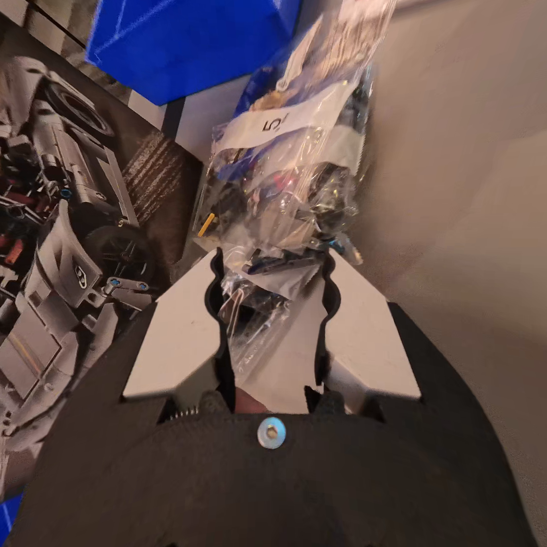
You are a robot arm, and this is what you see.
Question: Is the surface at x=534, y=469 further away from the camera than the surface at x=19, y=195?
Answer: No.

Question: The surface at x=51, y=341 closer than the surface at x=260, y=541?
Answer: No.

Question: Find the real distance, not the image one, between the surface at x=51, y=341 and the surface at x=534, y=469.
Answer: 36.7 cm.

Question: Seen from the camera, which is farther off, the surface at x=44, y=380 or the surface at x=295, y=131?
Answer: The surface at x=44, y=380.

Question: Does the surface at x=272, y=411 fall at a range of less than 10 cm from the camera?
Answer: No.

